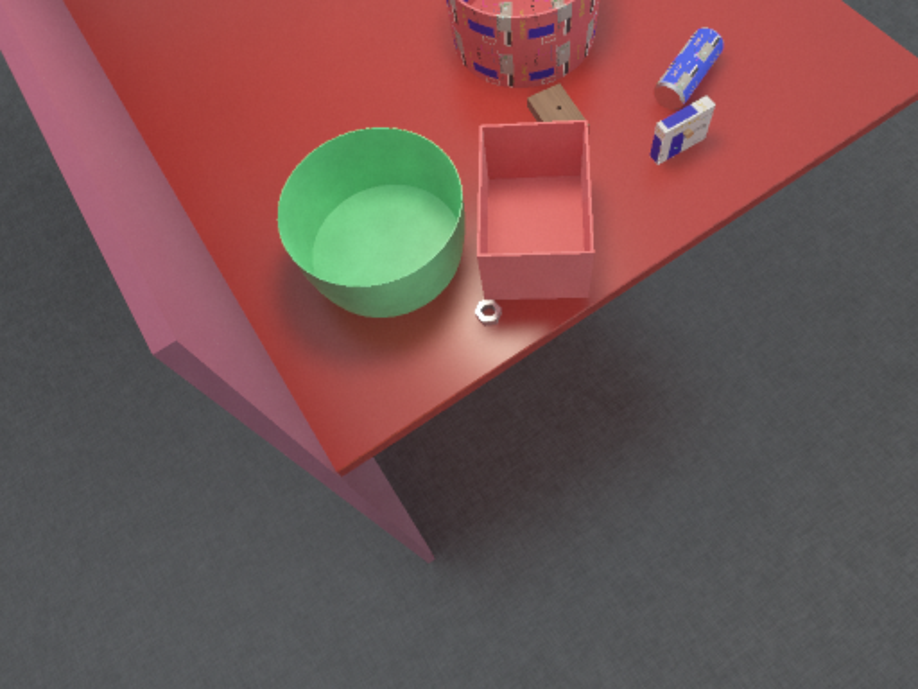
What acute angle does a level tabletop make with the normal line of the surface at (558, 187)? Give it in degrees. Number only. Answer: 90
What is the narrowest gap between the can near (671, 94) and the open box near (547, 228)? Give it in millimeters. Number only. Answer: 173
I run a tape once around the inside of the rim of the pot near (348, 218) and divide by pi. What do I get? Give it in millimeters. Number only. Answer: 255
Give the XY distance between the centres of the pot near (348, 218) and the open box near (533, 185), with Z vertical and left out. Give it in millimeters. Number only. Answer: 225
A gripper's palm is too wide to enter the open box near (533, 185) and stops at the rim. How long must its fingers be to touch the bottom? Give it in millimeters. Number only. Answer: 122
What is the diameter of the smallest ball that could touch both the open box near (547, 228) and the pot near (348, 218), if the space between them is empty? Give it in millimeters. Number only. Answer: 22
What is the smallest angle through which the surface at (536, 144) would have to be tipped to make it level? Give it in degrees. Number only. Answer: 90
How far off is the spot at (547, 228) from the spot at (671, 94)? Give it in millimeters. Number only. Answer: 289
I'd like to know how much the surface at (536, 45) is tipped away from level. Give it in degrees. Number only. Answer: 88
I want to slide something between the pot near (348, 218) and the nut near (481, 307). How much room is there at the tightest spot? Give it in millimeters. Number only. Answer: 57
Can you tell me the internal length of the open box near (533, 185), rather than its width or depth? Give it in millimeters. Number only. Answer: 205
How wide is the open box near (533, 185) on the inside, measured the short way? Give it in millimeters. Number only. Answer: 142
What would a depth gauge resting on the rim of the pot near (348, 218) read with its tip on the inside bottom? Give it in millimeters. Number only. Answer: 119
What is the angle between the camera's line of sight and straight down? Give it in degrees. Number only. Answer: 24
